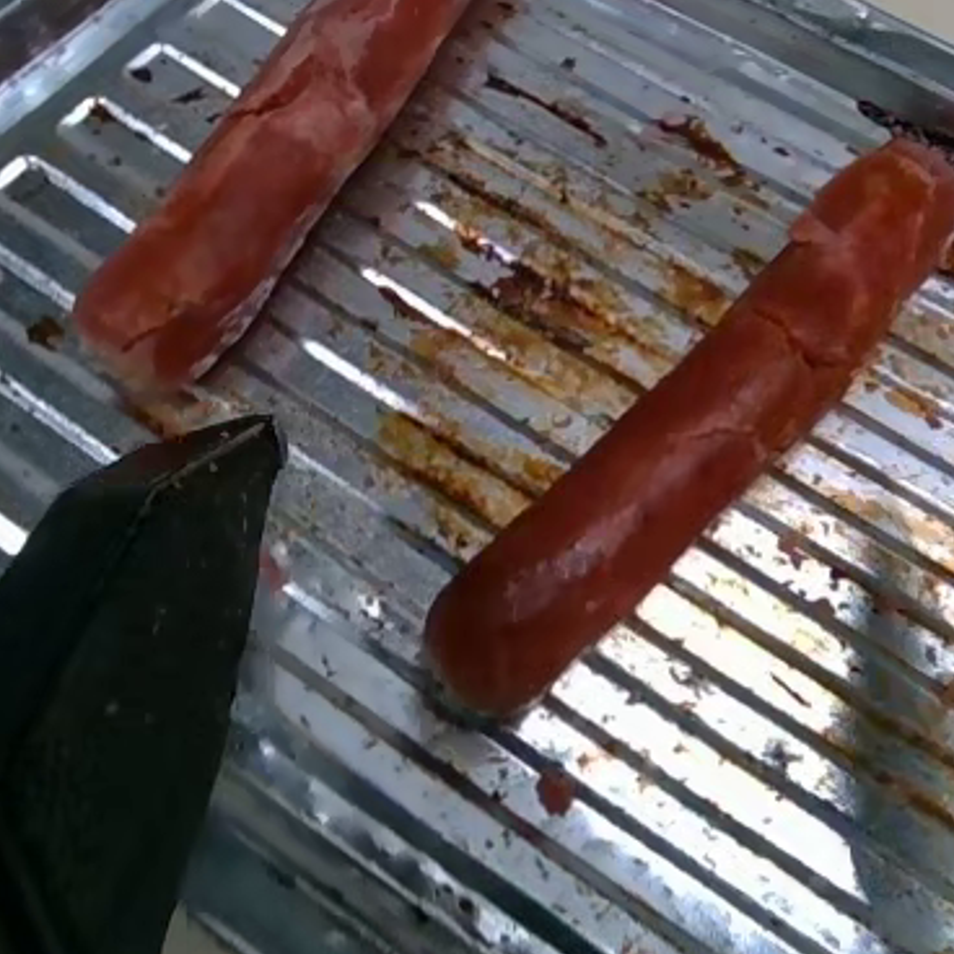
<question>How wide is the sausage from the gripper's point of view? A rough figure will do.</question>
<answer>15 mm</answer>
